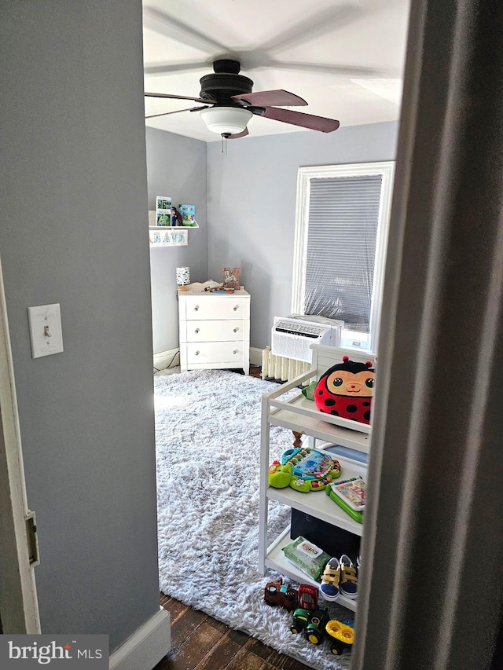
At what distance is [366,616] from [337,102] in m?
3.09

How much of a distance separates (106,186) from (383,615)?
1.08m

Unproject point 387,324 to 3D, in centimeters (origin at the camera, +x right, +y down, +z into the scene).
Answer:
(19, -1, 59)

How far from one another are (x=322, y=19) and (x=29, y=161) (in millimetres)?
1469

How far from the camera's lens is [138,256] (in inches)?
47.7

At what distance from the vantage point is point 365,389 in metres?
1.60

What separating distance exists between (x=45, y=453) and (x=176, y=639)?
1004 millimetres

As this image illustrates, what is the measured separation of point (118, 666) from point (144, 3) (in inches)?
91.8

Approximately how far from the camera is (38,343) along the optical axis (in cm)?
100

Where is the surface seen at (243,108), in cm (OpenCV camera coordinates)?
(-4, -121, 227)

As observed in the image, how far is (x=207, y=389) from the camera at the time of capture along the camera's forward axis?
12.7ft

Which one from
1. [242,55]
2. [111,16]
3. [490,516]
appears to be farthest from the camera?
[242,55]

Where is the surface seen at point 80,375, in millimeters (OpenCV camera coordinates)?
(-446, 105, 1114)

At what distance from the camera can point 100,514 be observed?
123cm

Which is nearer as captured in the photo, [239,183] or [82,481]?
[82,481]

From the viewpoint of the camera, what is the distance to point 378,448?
24.5 inches

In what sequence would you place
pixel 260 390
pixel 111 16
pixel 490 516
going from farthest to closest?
1. pixel 260 390
2. pixel 111 16
3. pixel 490 516

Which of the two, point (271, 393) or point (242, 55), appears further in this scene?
point (242, 55)

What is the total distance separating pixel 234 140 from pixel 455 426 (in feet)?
14.1

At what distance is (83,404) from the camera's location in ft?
3.72

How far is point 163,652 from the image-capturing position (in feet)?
4.87

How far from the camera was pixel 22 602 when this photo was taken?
2.75ft

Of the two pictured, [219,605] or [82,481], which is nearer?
[82,481]
